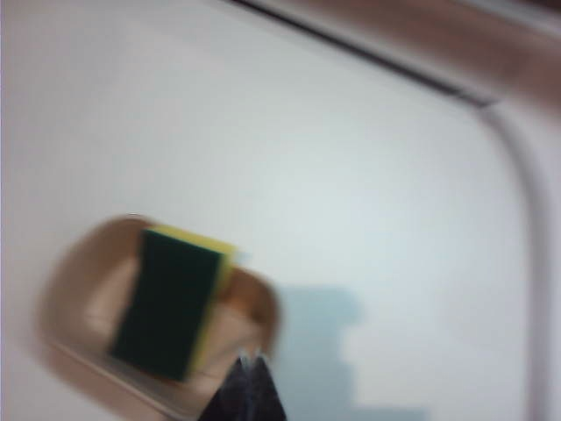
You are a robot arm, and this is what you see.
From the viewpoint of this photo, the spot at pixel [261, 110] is 42 centimeters away.
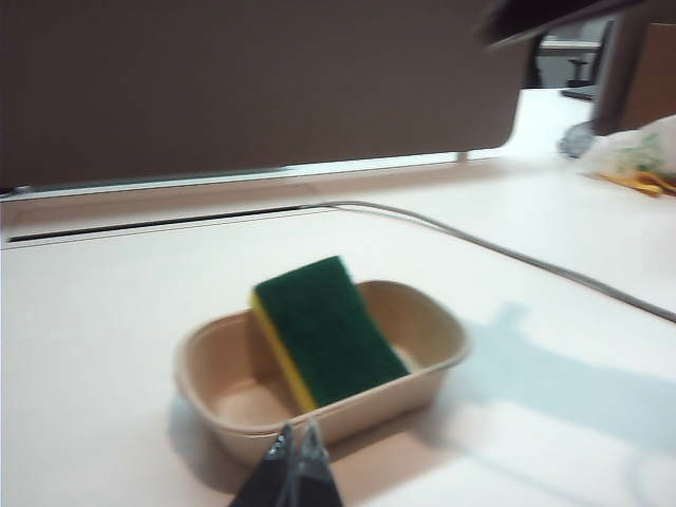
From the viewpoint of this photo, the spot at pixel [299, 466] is 9 centimeters away.
